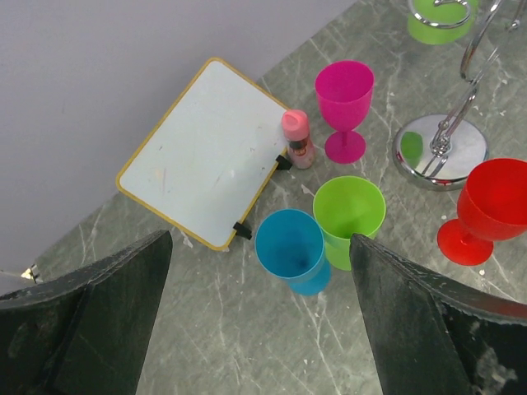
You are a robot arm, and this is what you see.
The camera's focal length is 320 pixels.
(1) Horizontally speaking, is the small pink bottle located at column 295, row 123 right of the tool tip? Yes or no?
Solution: yes
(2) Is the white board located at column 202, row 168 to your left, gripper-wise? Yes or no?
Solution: yes
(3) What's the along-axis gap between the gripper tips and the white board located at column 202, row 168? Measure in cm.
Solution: 31.4 cm
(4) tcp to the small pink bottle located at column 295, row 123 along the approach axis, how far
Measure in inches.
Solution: 12.9 in
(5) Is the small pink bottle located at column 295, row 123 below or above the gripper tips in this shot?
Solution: above
